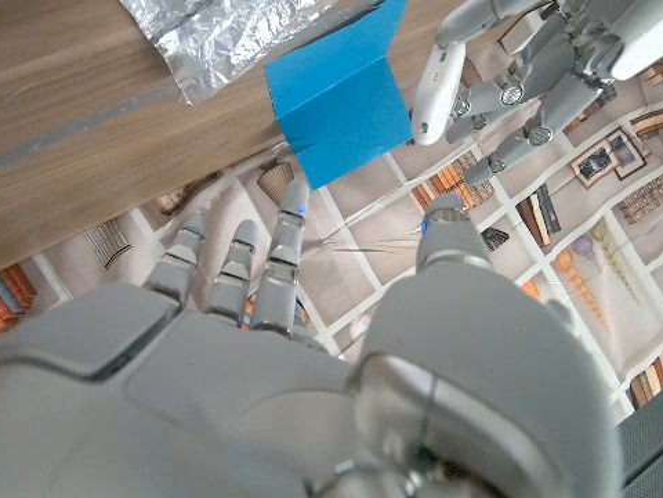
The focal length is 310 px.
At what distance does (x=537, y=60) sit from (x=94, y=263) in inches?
26.26

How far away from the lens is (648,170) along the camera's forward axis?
80.7cm

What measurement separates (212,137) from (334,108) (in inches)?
8.49

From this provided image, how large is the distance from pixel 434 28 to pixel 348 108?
0.198 metres

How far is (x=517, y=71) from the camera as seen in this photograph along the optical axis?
234mm

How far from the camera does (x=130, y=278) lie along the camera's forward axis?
0.541m

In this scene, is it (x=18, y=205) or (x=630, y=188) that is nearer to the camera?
(x=18, y=205)

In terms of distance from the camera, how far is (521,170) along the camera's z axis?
75.5 centimetres

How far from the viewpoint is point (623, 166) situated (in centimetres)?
80.3

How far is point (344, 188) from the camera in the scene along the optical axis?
652mm

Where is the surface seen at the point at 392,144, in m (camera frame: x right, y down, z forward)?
(0.105, -0.170, 0.565)

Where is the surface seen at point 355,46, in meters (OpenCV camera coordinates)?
(0.033, -0.280, 0.476)

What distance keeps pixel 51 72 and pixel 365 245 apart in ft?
1.760

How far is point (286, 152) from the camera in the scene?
0.628m

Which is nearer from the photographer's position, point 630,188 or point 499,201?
point 499,201

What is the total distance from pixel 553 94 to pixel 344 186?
448 millimetres

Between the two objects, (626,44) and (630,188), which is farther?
(630,188)

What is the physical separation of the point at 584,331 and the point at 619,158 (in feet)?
1.267

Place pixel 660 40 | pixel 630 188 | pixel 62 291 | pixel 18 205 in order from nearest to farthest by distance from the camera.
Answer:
1. pixel 660 40
2. pixel 18 205
3. pixel 62 291
4. pixel 630 188

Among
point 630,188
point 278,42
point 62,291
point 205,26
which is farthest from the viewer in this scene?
point 630,188

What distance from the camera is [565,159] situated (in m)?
0.782

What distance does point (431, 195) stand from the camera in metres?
0.702

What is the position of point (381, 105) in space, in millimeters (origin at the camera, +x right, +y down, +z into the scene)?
(84, -230, 557)
